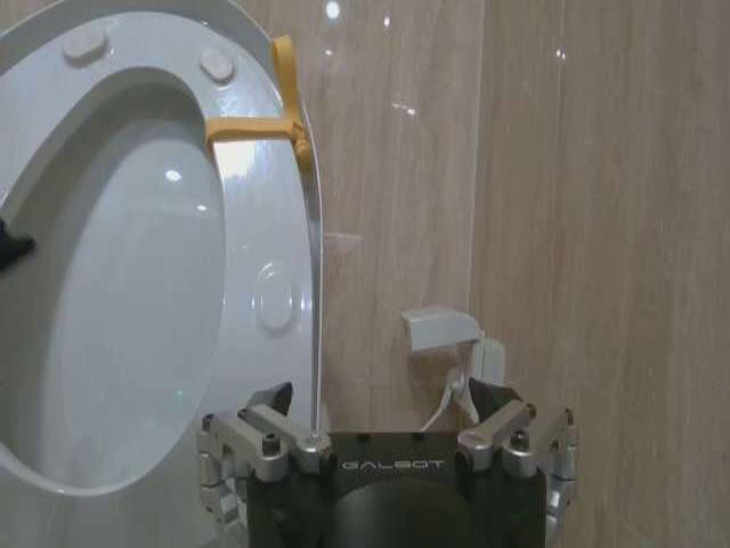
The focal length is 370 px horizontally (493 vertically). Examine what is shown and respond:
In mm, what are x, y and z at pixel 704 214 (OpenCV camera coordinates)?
(303, -44, 333)

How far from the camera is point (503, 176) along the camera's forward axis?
714mm

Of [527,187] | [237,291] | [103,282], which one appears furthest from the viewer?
[527,187]

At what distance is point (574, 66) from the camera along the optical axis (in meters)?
0.52

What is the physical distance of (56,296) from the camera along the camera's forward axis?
0.35 meters

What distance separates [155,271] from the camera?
377 mm

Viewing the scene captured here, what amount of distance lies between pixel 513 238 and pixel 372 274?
0.856 feet

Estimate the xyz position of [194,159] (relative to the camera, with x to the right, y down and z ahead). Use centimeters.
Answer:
(-18.9, -9.8, 40.1)

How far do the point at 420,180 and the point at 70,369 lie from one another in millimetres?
558

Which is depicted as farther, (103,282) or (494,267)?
(494,267)

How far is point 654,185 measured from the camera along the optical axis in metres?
0.39

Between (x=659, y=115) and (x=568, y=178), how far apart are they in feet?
0.48

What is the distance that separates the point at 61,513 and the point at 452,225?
61.2 cm

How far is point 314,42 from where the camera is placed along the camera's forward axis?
0.70m

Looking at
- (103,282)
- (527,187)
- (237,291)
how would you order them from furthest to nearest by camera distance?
(527,187) > (103,282) > (237,291)

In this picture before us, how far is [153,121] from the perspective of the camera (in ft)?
1.31

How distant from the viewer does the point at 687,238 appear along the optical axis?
0.35 meters

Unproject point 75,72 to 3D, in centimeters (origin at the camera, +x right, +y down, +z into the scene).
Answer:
(-29.0, -15.4, 36.6)

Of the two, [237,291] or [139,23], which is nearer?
[237,291]

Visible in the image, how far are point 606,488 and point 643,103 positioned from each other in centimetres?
33.0

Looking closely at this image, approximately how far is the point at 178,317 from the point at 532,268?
0.52 metres

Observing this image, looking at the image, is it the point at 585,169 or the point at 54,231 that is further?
the point at 585,169

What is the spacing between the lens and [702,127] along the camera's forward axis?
339 millimetres
